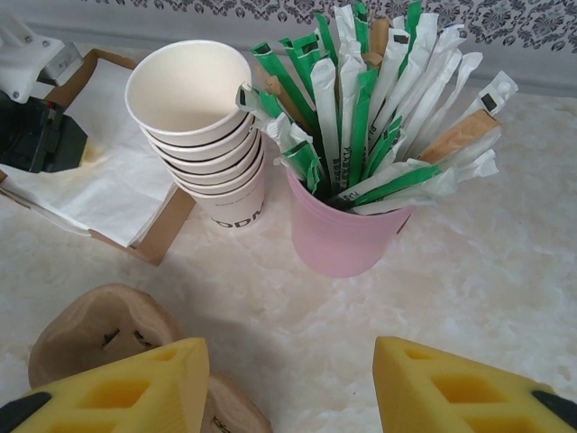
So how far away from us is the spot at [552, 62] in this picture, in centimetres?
Approximately 47 centimeters
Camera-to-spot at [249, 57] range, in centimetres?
Approximately 52 centimeters
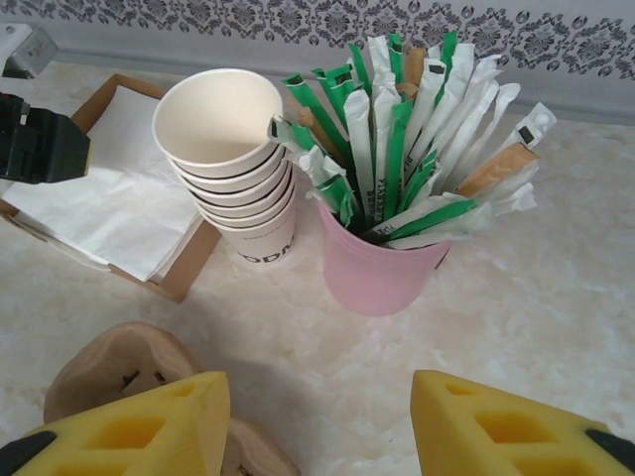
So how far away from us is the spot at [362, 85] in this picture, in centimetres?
Approximately 23 centimeters
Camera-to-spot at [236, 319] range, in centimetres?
Approximately 39 centimeters
